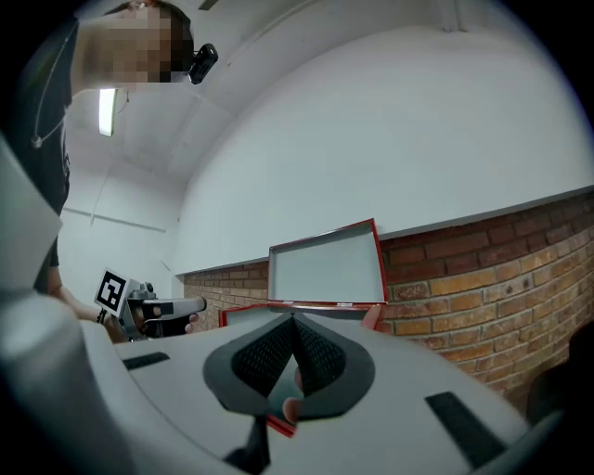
Give a pixel on the lid, and its distance along the optical axis in millimeters. Answer: (x=327, y=266), 384 millimeters
What's the depth of the surface at (x=287, y=221) in this frame, in millimeters? Answer: Around 539 millimeters.
What's the z-distance of the surface at (x=379, y=160) from the camera, in millimeters? Answer: Around 364 millimeters.
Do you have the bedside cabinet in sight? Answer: No.
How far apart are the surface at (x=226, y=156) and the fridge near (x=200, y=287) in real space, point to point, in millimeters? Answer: I can't answer that: there isn't a fridge in the photo.
